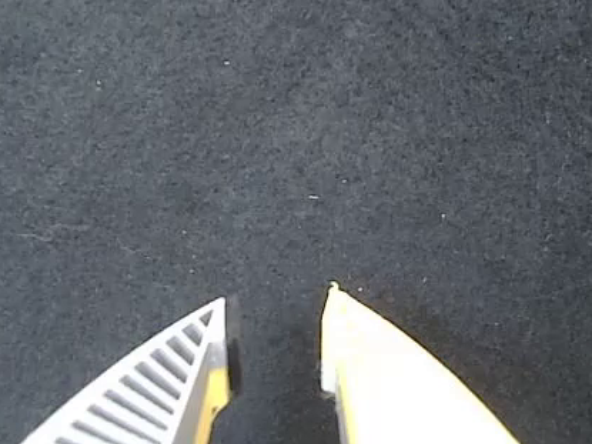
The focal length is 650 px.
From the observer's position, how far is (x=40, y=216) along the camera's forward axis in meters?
0.150

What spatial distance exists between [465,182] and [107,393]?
0.106 metres

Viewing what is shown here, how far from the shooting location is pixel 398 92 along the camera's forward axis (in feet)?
0.557

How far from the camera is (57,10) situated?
0.161 meters

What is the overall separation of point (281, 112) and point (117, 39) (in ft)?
0.148

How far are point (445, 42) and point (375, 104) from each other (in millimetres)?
27

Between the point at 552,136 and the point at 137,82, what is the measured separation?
4.28 inches

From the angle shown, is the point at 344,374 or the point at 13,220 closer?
the point at 344,374

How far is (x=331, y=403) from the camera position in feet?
0.496

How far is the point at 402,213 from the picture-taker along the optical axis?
163 mm

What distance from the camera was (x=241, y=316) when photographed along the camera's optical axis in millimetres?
153

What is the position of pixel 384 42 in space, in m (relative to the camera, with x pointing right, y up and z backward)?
(0.023, 0.048, -0.172)

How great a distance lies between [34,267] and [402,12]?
0.114 m

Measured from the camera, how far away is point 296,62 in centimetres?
16.7

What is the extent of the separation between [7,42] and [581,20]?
152 millimetres

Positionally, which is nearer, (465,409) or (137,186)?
(465,409)

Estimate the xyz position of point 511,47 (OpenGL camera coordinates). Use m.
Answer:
(0.058, 0.047, -0.177)

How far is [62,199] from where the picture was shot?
152 mm

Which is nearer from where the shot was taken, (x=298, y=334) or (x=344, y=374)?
(x=344, y=374)

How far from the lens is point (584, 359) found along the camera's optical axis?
163 mm

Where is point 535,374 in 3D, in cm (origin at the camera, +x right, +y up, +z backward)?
(5.8, -3.7, -16.0)
